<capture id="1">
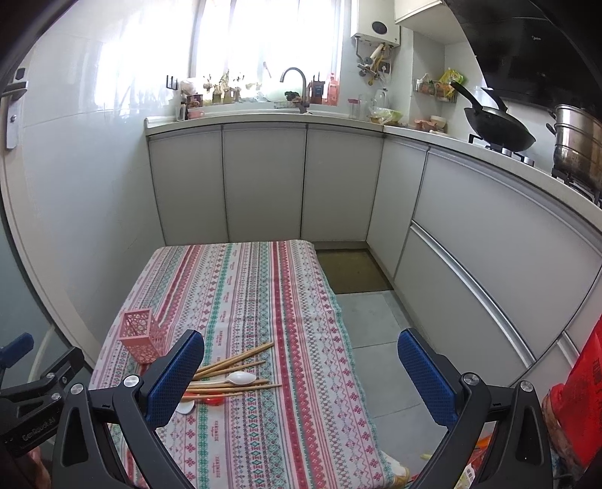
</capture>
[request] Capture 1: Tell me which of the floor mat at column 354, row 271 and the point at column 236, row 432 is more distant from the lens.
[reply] floor mat at column 354, row 271
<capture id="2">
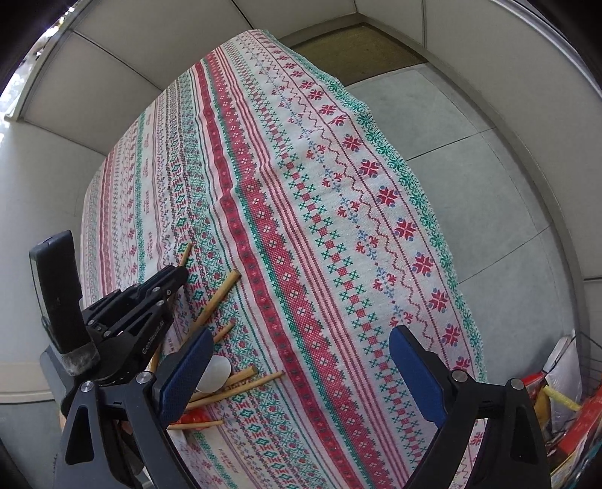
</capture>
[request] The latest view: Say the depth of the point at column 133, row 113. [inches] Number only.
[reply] 22.8
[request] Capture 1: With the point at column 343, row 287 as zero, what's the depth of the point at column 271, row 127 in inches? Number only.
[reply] -8.8
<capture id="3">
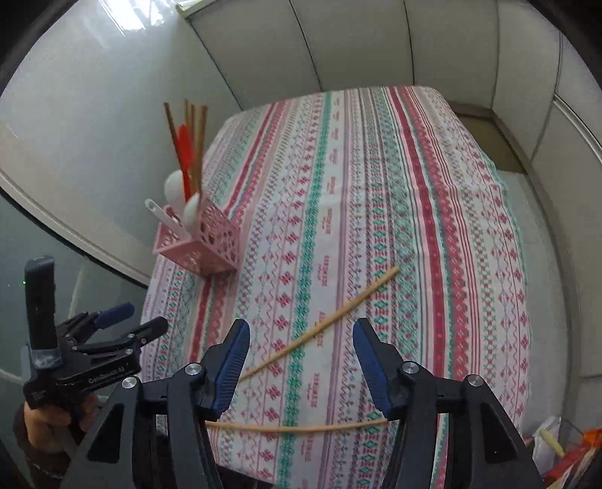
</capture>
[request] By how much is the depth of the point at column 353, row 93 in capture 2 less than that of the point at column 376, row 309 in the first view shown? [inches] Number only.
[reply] 19.9
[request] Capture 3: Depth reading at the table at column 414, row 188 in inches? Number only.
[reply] 11.0
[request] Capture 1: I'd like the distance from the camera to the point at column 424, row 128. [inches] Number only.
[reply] 43.5
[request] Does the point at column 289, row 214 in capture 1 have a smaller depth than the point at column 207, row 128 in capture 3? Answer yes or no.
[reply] no
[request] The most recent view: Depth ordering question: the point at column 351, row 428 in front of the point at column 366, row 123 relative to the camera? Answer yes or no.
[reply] yes
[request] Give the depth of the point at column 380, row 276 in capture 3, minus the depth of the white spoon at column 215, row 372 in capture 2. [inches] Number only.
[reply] 2.2
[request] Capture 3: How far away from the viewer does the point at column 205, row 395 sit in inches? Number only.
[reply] 2.6
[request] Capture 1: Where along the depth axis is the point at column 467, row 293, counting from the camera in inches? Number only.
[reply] 23.0
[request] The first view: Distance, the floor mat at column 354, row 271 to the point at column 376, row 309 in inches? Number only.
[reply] 11.8
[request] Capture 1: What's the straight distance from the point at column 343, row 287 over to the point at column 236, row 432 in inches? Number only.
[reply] 36.5
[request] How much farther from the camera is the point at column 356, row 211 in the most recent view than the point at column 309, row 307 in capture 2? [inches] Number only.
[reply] 4.7
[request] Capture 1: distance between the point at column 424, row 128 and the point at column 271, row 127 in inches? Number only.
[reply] 36.8
